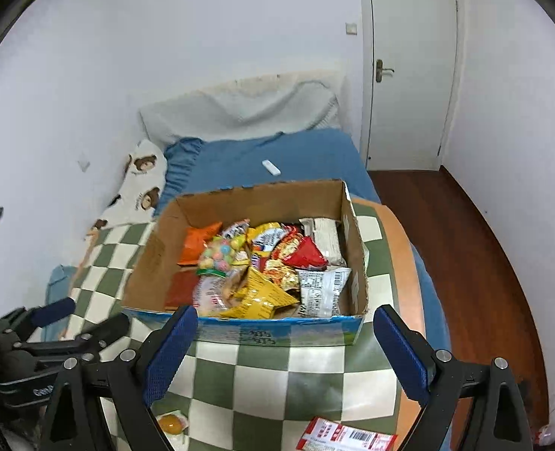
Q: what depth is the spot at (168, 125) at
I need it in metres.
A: 1.593
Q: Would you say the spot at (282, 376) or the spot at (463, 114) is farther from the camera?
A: spot at (463, 114)
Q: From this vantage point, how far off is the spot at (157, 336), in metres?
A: 0.076
